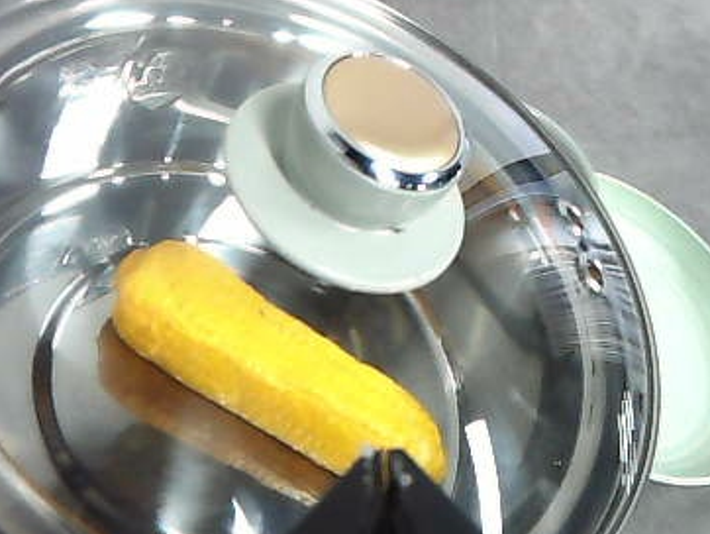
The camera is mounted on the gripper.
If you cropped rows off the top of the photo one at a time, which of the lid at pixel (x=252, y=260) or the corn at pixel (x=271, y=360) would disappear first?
the lid
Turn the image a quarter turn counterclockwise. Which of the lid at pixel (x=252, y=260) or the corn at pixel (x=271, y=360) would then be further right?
the corn
